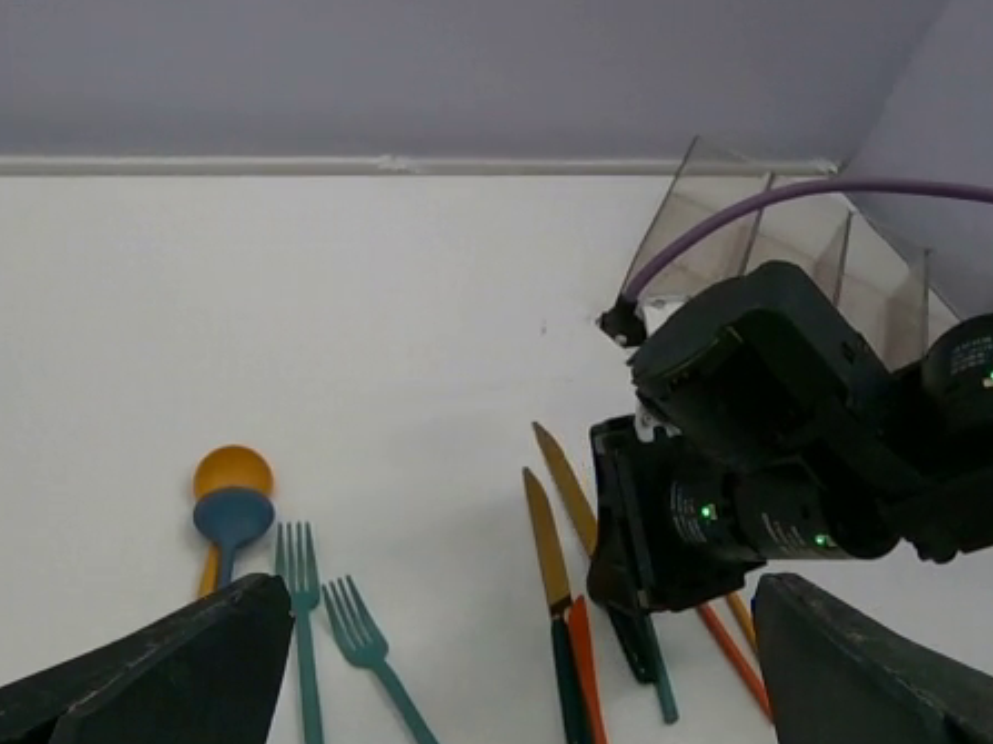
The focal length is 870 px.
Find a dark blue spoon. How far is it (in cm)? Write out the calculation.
Location: (232, 518)
Endpoints: (196, 509), (246, 546)
Size in pixels = sqrt((246 - 196)^2 + (546 - 509)^2) = 62 px
Physical size ≈ 3.3 cm
Distance from the camera = focal length * physical size / size in pixels = 870 * 3.3 / 62 = 46.3 cm
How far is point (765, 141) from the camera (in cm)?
93.4
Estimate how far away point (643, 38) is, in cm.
76.8
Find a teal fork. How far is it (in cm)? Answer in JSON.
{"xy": [360, 640], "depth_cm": 44.9}
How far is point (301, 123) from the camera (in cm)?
70.2
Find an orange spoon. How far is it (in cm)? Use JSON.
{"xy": [232, 467], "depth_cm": 47.7}
